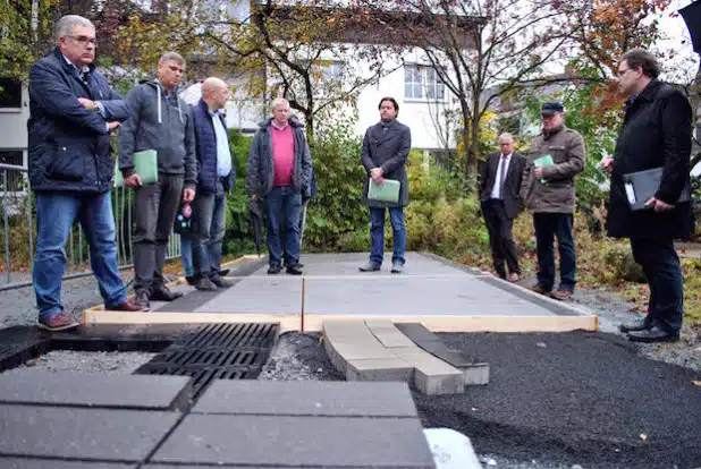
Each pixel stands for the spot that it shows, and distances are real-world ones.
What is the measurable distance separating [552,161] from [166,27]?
8.66m

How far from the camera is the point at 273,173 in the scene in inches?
249

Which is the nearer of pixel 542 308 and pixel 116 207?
pixel 542 308

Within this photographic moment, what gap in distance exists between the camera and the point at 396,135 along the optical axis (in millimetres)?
6629

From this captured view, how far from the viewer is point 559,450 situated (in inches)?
79.0

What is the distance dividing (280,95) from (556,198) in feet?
27.3

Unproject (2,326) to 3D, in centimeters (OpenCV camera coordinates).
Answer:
(-233, 62, 402)

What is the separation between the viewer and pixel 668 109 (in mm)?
3721

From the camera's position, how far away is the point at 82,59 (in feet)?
12.1

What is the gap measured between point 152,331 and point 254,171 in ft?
10.2

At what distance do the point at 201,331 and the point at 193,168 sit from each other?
71.6 inches

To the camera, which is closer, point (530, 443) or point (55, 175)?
point (530, 443)

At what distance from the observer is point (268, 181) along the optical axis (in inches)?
248

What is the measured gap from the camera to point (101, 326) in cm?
373

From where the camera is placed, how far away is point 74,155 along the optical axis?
357 cm

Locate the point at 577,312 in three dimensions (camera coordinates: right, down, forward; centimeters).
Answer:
(156, 53, 412)

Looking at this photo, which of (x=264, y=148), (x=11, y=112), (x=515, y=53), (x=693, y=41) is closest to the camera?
(x=693, y=41)

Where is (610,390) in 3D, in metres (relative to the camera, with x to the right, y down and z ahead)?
(1.14, 0.68, 2.64)

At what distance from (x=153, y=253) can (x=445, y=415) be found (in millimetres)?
2851

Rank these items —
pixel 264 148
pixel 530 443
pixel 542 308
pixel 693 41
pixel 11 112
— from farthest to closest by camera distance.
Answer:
pixel 11 112 → pixel 264 148 → pixel 542 308 → pixel 693 41 → pixel 530 443

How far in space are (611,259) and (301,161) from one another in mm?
3926

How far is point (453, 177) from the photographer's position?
1231cm
